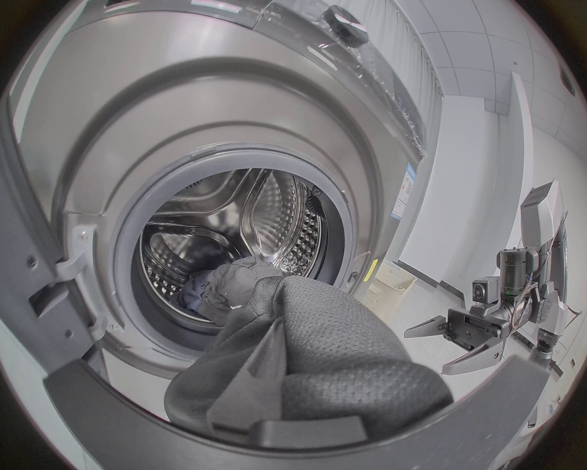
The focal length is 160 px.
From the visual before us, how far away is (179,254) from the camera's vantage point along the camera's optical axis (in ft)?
1.284

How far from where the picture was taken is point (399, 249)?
6.646ft

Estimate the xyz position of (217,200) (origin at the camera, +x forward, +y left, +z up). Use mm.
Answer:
(370, 187, 87)

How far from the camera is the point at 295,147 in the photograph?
0.137m

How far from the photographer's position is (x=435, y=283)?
65.78 inches

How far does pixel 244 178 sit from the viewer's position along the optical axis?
386mm

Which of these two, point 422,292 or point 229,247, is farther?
point 422,292

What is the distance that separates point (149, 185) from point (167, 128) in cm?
4.4

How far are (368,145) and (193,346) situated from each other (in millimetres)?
374

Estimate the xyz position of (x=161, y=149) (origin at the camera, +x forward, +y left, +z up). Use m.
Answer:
(0.087, 0.097, 0.063)

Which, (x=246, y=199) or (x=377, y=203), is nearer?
(x=377, y=203)

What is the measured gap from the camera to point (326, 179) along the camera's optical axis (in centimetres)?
16.5

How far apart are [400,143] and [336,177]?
149 millimetres

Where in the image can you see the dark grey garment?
[330,348]

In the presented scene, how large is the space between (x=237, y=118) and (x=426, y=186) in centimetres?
255.9

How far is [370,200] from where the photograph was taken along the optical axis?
0.227 m

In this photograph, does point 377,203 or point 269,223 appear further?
point 269,223

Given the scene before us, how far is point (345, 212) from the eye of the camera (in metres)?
0.202
